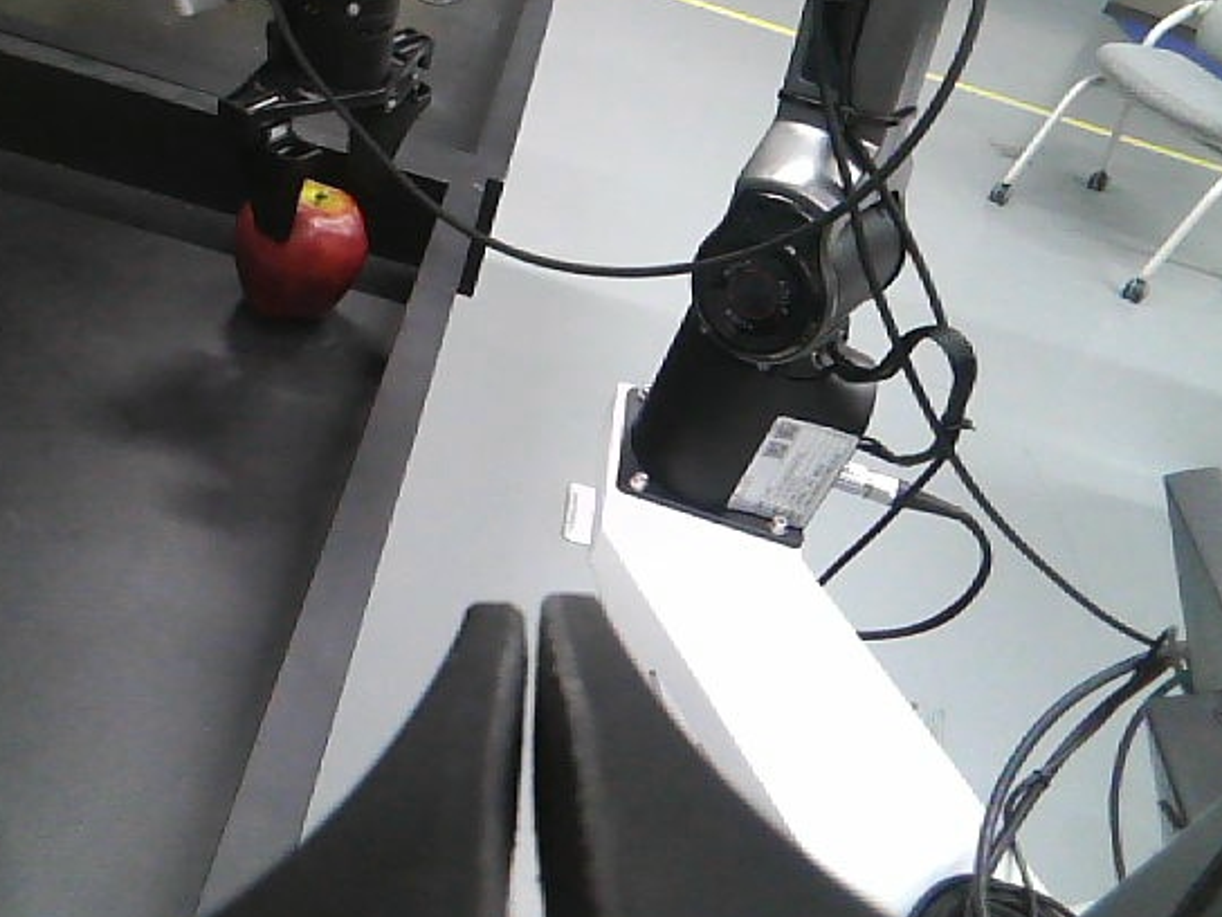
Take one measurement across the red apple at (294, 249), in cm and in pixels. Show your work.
Real size ~ 7.5 cm
Edges: (236, 249), (367, 249)
Size in pixels = 367 - 236 = 131 px
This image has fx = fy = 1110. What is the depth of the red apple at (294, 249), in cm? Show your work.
Distance from the camera = focal length * real size / size in pixels = 1110 * 7.5 / 131 = 63.5 cm
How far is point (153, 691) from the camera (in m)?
0.468
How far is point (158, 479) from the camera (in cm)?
55.9
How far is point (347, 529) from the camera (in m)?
0.478
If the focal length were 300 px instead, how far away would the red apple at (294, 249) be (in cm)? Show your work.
Distance from the camera = focal length * real size / size in pixels = 300 * 7.5 / 131 = 17.2 cm
